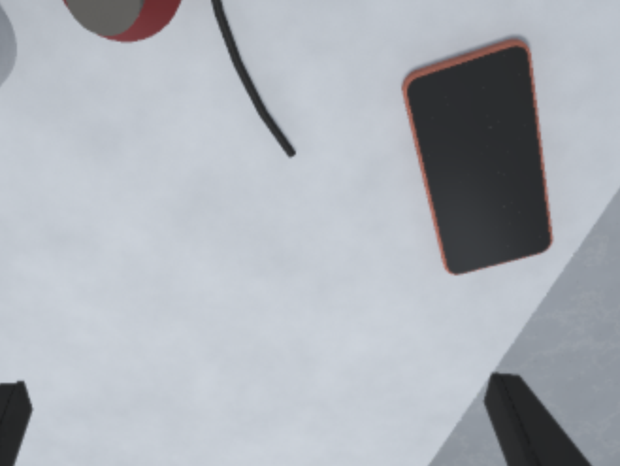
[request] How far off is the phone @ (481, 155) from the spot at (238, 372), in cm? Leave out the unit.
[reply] 25.3
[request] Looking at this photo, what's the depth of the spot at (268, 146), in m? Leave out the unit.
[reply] 0.444
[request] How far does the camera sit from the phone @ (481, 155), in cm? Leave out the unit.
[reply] 44.6
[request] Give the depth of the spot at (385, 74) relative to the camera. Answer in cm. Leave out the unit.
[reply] 42.3
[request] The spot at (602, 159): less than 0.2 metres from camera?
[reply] No
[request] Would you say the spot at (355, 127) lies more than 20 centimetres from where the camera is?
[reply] Yes
